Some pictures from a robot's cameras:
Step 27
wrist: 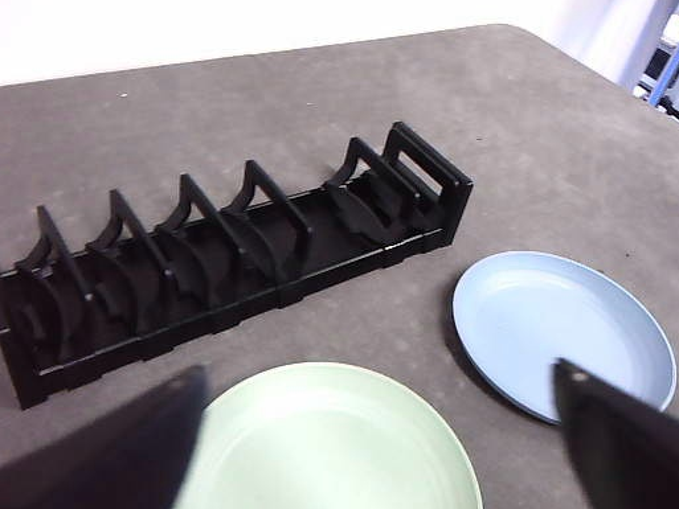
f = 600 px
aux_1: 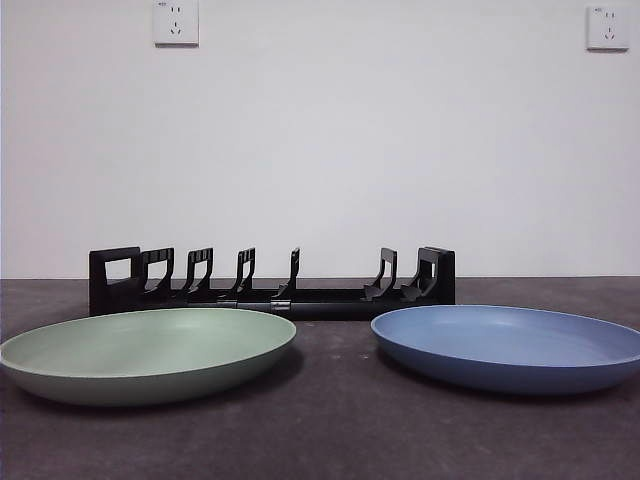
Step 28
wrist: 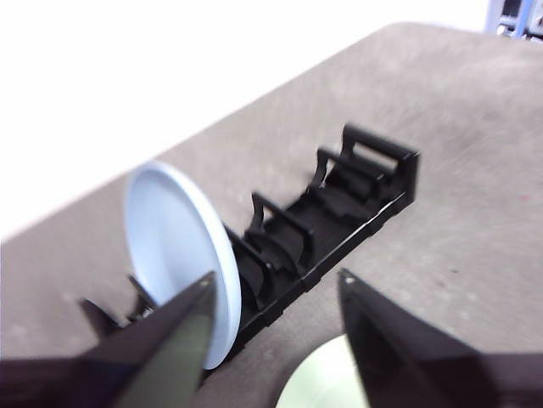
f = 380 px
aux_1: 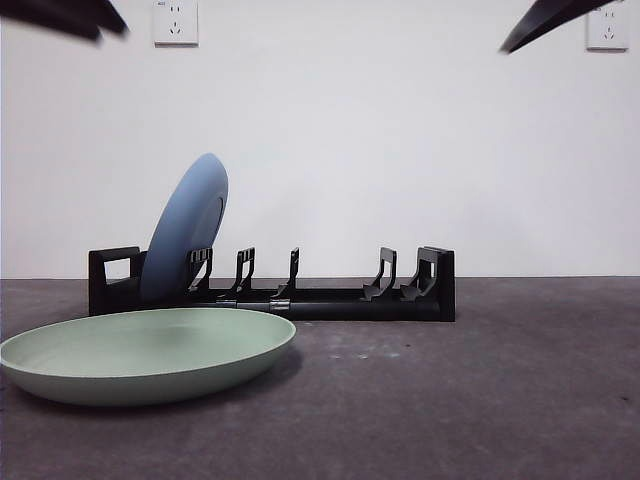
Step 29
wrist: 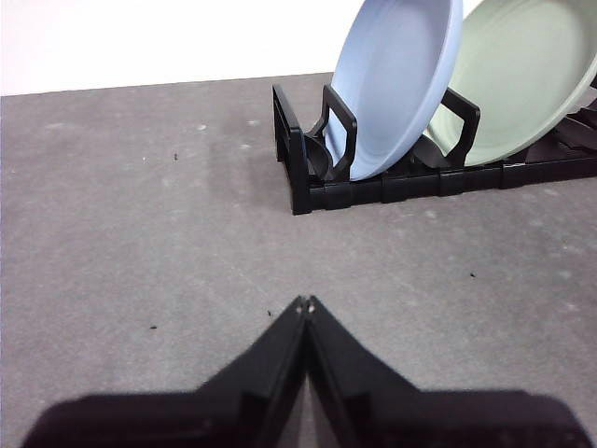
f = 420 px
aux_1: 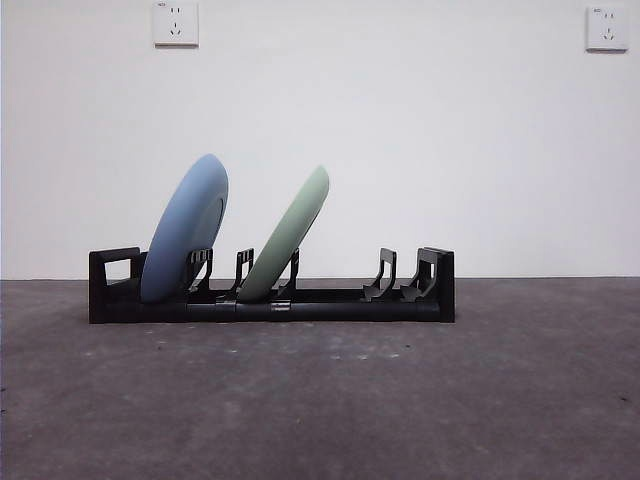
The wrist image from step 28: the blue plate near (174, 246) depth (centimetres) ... 40.3
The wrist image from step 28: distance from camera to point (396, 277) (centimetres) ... 43.7
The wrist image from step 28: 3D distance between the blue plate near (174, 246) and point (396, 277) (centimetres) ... 24.8
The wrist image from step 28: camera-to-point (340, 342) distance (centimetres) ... 36.7
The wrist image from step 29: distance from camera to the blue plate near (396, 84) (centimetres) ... 38.1
